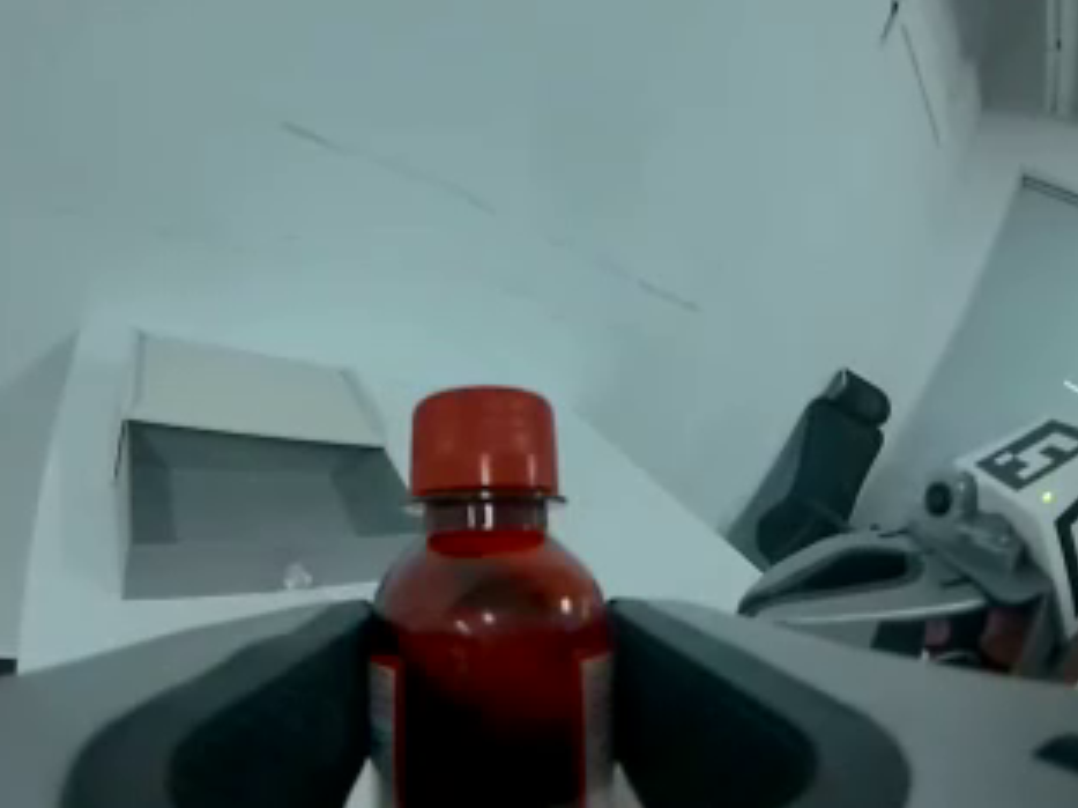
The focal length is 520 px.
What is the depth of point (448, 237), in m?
0.736
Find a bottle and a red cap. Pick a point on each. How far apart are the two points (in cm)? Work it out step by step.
Bottle: at (493, 650), depth ≈ 9.1 cm
Red cap: at (476, 442), depth ≈ 11.0 cm
Difference in the image plane ≈ 3.8 cm
Depth difference = 11.0 - 9.1 = 1.9 cm
Distance = sqrt(difference in the image plane^2 + depth difference^2) = sqrt(3.8^2 + 1.9^2) = 4.2 cm
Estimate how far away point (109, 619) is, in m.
0.254
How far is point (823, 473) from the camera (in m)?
1.971
